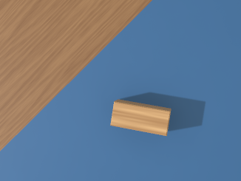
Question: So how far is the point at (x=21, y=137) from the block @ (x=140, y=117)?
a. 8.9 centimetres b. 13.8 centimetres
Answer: b

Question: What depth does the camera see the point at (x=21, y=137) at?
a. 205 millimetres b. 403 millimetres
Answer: b

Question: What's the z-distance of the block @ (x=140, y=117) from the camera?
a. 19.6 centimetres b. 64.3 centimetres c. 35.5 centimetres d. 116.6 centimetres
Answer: c

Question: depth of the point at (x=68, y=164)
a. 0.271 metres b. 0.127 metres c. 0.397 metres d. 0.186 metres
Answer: c

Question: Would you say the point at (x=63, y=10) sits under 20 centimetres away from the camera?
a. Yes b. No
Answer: b

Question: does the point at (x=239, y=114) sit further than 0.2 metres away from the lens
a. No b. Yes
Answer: b

